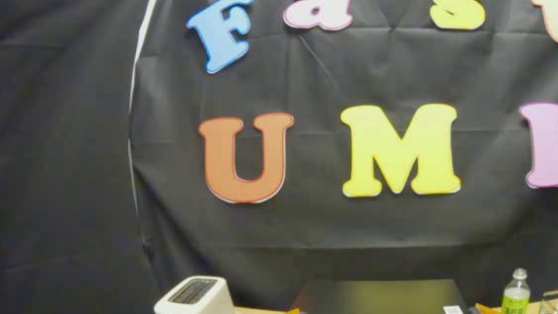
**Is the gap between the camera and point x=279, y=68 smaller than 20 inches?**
No.

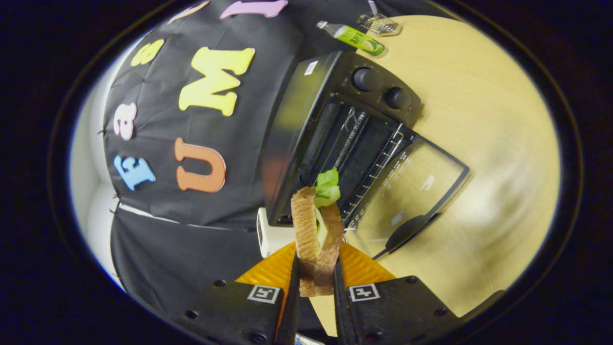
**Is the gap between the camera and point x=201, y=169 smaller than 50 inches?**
Yes.

